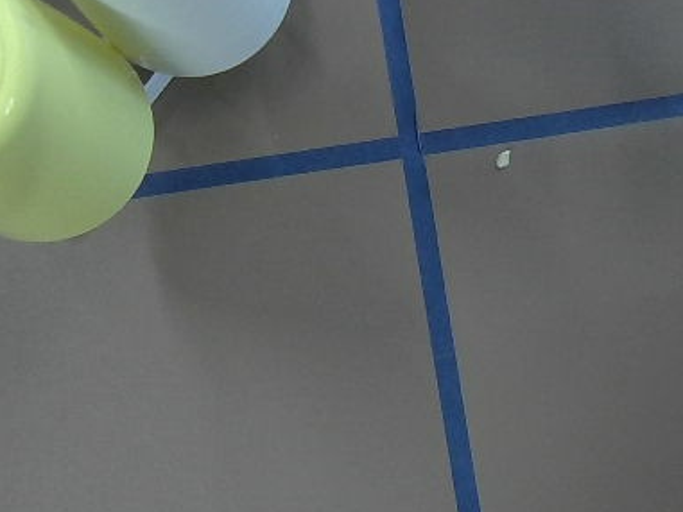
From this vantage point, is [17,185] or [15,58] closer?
[15,58]

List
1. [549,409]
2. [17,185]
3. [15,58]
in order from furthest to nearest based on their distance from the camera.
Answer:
[549,409], [17,185], [15,58]

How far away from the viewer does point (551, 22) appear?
1.202ft

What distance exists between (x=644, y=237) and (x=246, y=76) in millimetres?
187

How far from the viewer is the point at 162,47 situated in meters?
0.271

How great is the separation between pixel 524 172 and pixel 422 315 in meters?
0.077

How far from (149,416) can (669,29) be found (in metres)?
0.283

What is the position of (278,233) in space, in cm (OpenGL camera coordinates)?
(-2.7, 0.9, -36.7)

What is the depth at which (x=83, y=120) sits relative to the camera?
0.249 metres

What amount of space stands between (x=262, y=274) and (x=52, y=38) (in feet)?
0.501

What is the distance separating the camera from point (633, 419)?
0.351 metres

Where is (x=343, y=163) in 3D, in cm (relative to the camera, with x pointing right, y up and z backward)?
(0.1, 4.0, -36.8)

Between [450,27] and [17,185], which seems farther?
[450,27]

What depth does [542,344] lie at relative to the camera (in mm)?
356

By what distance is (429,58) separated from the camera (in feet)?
1.209

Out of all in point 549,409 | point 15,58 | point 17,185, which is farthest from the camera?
point 549,409

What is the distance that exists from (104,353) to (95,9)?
165mm

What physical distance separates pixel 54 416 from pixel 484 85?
0.234 m

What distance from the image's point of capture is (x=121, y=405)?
0.366 metres

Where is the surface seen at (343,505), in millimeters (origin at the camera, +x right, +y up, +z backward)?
(1, -108, -357)

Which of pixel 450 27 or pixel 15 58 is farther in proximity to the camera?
pixel 450 27

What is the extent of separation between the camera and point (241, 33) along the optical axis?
276 mm

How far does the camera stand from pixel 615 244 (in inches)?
14.07
